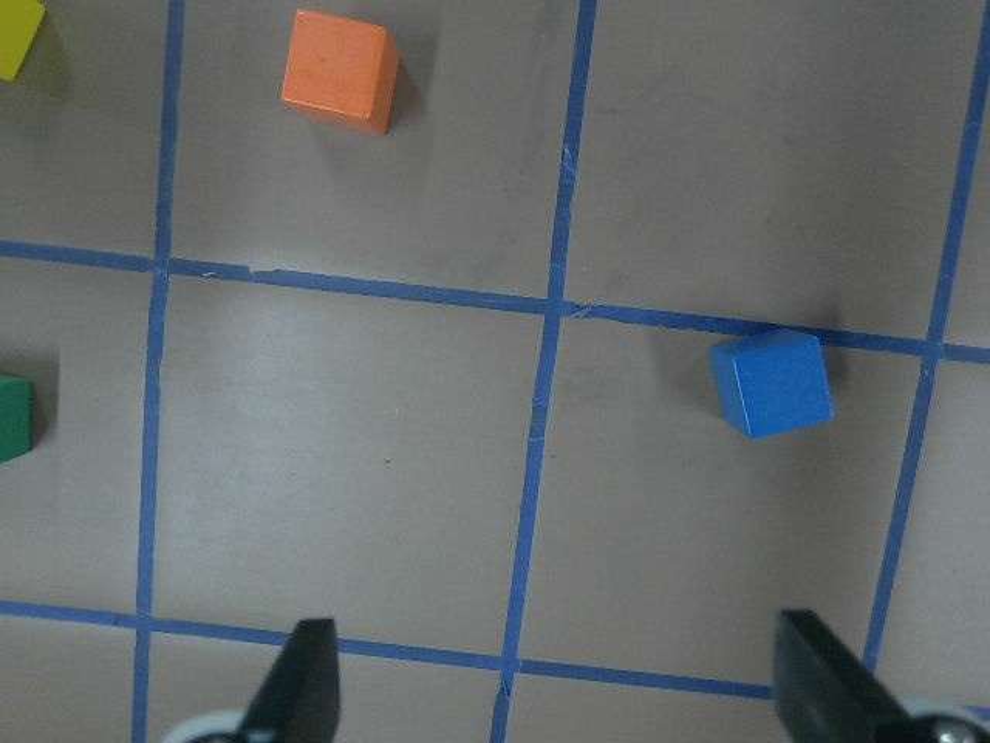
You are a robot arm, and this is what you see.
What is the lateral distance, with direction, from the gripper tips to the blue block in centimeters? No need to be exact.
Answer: Right by 14 centimeters
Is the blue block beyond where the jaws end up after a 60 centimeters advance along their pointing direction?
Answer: No
